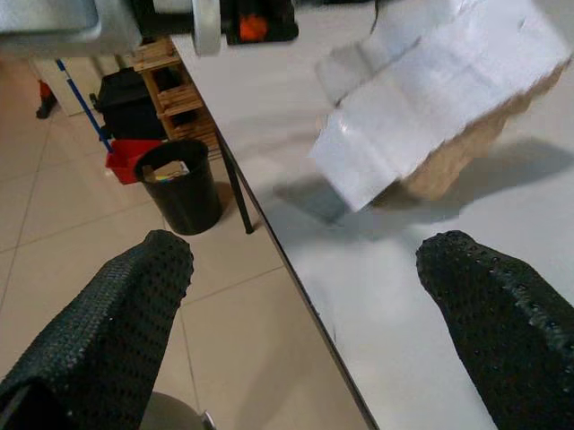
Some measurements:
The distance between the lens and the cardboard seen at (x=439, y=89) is 183 mm.
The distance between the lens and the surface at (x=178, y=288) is 91 mm.
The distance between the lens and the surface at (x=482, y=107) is 178 mm.
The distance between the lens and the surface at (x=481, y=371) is 73 mm.
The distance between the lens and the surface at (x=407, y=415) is 128 mm.
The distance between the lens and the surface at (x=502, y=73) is 175 mm.
